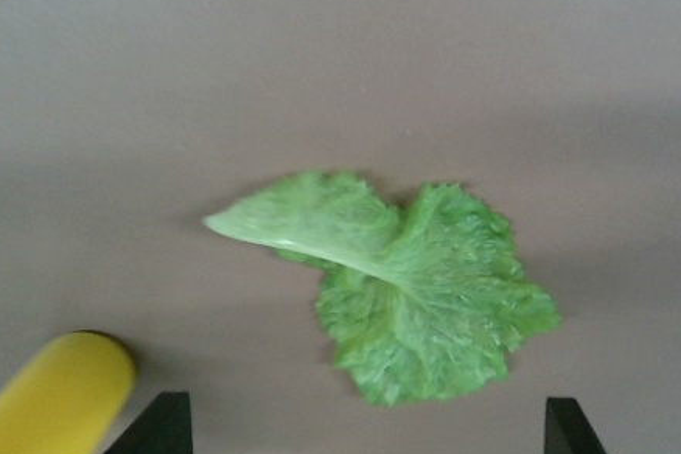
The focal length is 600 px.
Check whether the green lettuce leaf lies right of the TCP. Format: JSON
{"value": true}
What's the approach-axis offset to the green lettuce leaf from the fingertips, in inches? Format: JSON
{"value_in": 5.1}
